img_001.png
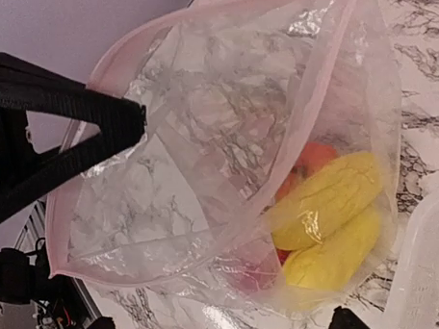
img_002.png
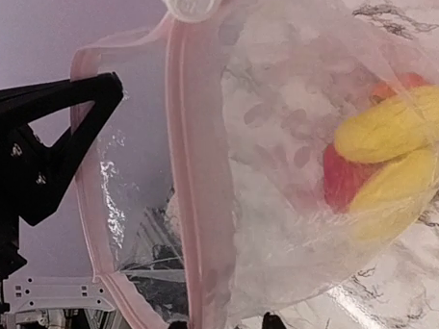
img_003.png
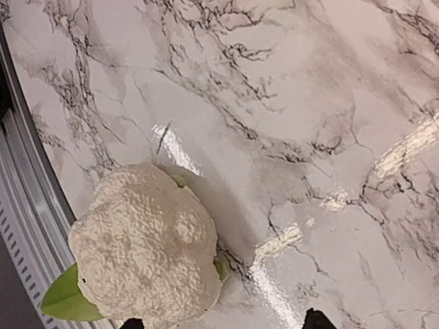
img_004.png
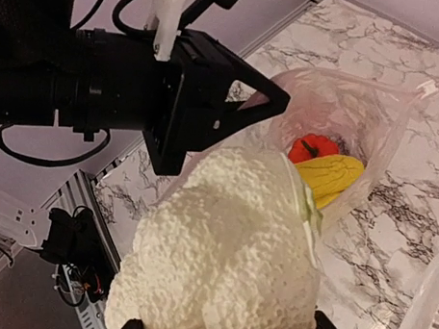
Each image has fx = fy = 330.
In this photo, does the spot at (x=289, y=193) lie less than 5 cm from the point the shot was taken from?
Nope.
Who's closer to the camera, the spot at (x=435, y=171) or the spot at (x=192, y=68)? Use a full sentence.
The nearer to the camera, of the spot at (x=435, y=171) and the spot at (x=192, y=68), is the spot at (x=192, y=68).
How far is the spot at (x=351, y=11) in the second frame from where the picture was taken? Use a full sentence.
The camera sees the spot at (x=351, y=11) in the second frame at a depth of 40.6 cm.
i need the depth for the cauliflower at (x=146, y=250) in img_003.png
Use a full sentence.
Looking through the camera, the cauliflower at (x=146, y=250) in img_003.png is about 17.5 cm away.
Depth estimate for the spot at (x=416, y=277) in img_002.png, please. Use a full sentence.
By my estimate, the spot at (x=416, y=277) in img_002.png is 30.0 cm from the camera.
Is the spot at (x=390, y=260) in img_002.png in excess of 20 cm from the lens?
Yep.
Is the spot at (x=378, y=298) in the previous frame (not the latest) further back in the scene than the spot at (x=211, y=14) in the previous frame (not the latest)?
Nope.
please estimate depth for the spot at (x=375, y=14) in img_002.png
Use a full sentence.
The estimated depth of the spot at (x=375, y=14) in img_002.png from the camera is 37.8 cm.
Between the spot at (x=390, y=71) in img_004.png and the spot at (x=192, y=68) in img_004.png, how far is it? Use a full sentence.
In the real scene, the spot at (x=192, y=68) in img_004.png and the spot at (x=390, y=71) in img_004.png are separated by 50.6 cm, point to point.
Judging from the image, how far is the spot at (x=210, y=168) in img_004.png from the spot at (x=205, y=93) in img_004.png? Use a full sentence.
The straight-line distance between the spot at (x=210, y=168) in img_004.png and the spot at (x=205, y=93) in img_004.png is 6.1 cm.
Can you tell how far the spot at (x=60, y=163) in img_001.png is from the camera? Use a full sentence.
Measured from the camera, the spot at (x=60, y=163) in img_001.png is 11.9 cm away.
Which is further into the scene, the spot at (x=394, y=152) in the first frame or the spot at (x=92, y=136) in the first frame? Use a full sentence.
Of the spot at (x=394, y=152) in the first frame and the spot at (x=92, y=136) in the first frame, the one with the larger depth is the spot at (x=394, y=152) in the first frame.
